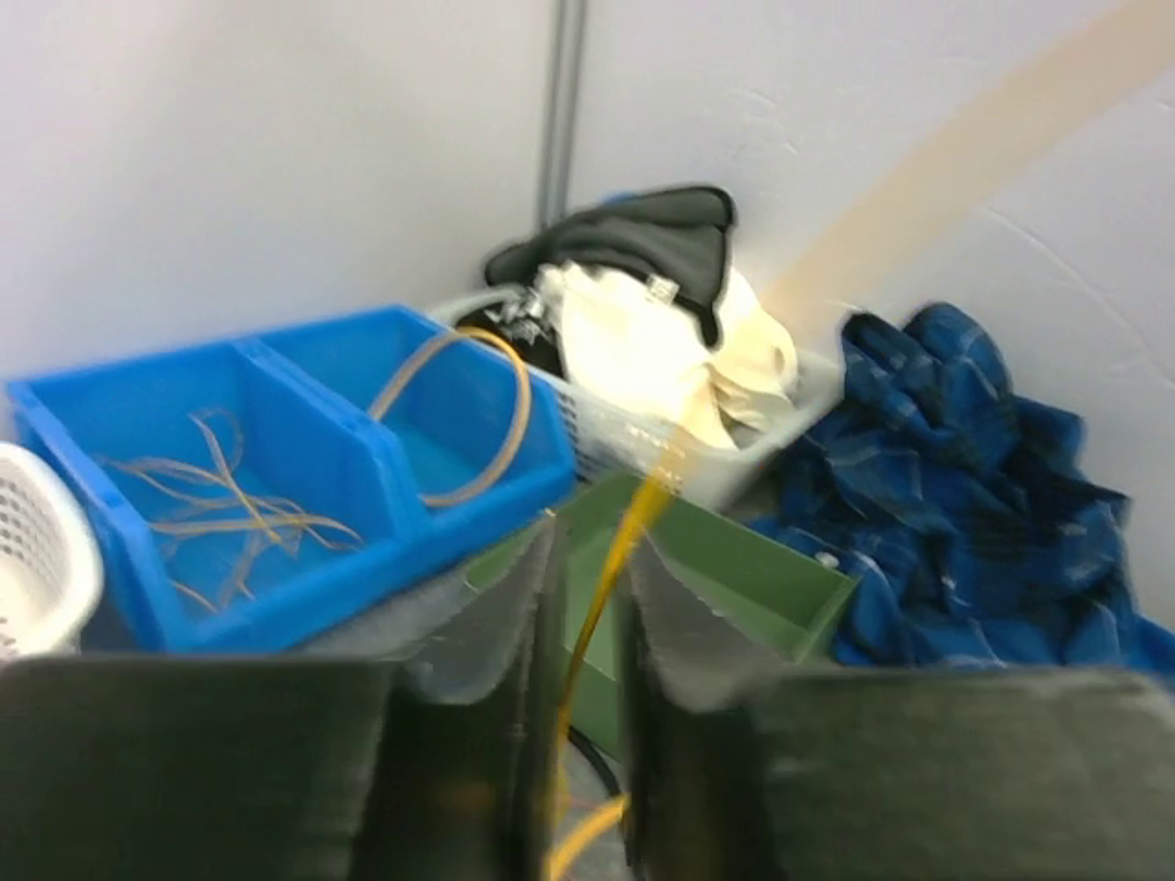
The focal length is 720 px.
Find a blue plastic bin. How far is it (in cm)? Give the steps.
Position in the image: (290, 386)
Edges: (94, 526), (564, 433)
Apparent size = sqrt((564 - 94)**2 + (526 - 433)**2) = 479 px
Actual size ~ 30.9 cm
Depth = focal length * actual size / apparent size = 720 * 30.9 / 479 = 46.4 cm
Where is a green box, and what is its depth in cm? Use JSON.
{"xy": [784, 597], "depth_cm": 51.9}
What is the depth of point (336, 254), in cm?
64.8
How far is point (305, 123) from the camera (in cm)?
57.8
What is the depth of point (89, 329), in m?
0.51
